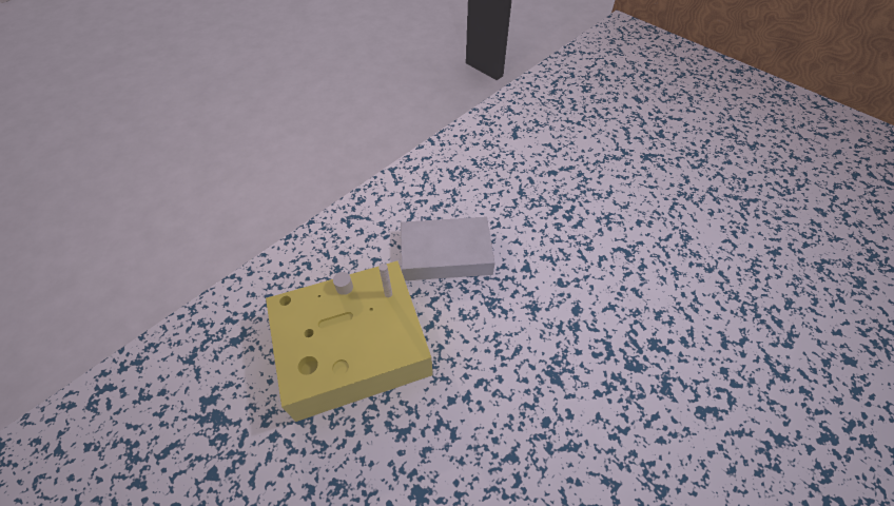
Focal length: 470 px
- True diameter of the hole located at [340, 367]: 2 centimetres
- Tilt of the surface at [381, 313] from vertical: 90 degrees
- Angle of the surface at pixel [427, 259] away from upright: 90 degrees
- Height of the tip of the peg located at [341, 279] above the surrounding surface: 2 centimetres
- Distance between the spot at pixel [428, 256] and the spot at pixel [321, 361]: 23 centimetres
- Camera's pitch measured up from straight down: 35 degrees
